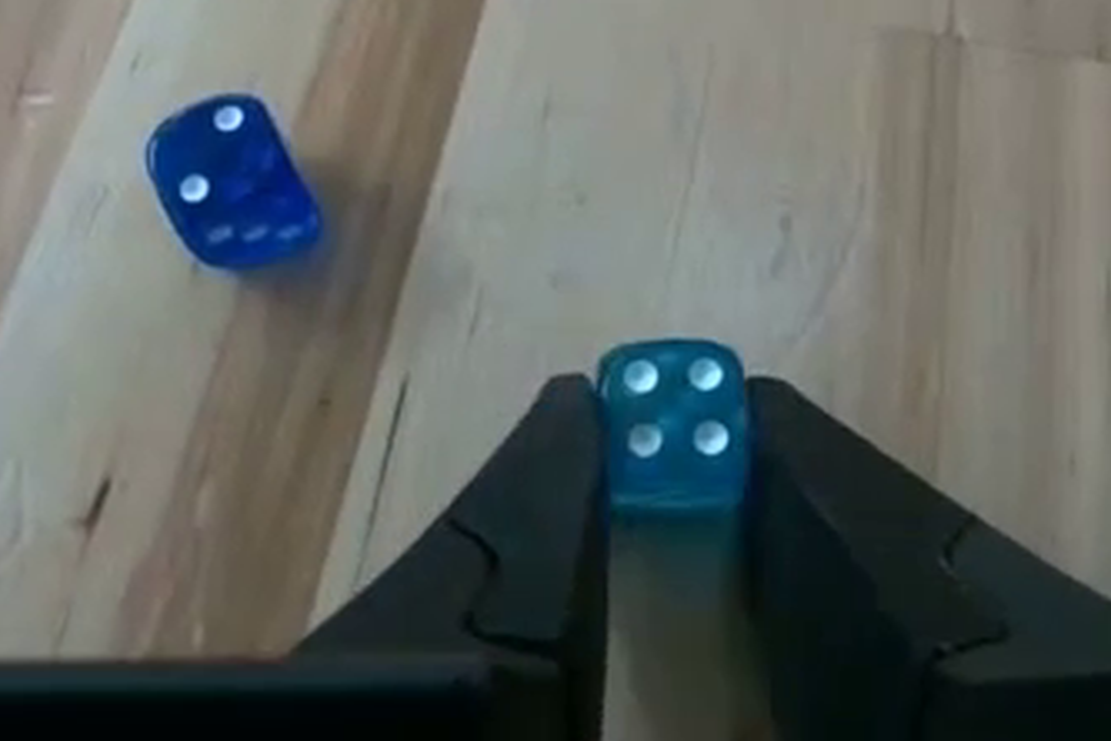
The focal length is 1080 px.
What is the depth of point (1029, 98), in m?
0.116
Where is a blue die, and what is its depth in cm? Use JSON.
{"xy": [231, 181], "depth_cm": 10.6}
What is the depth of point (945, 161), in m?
0.114
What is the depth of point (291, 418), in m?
0.110
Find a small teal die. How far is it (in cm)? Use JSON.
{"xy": [665, 425], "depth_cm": 9.7}
